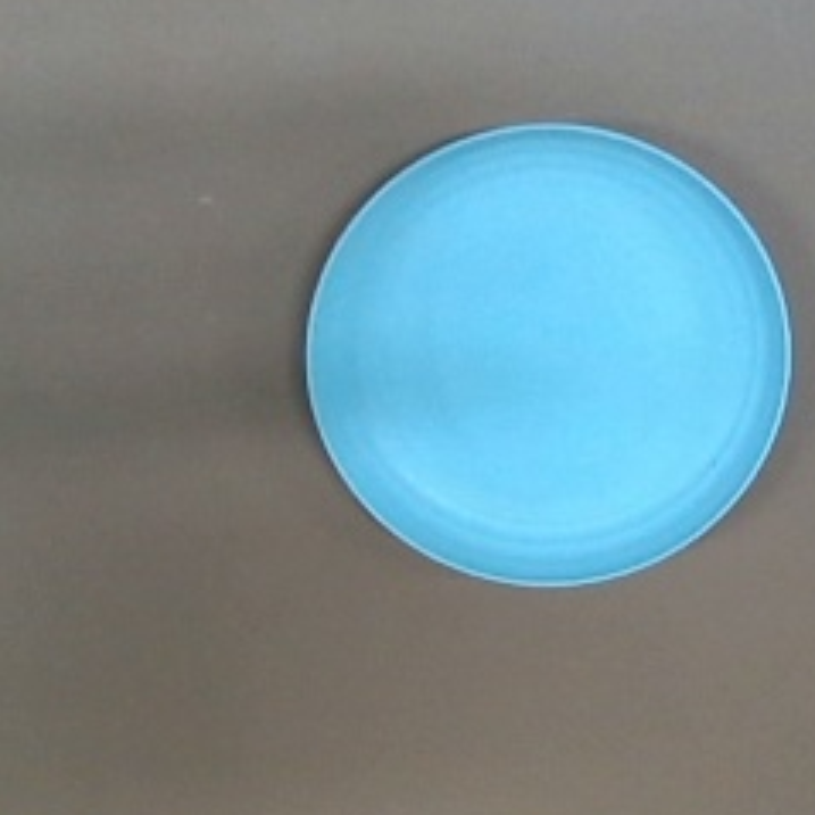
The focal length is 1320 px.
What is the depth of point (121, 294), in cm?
55.9
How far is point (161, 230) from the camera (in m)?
0.550
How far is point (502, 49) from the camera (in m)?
0.529
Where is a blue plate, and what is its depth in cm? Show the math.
Position in the image: (550, 318)
Edge pixels: (308, 356), (789, 356)
Apparent size = 789 - 308 = 481 px
Real size: about 20.1 cm
Distance from the camera = focal length * real size / apparent size = 1320 * 20.1 / 481 = 55.2 cm
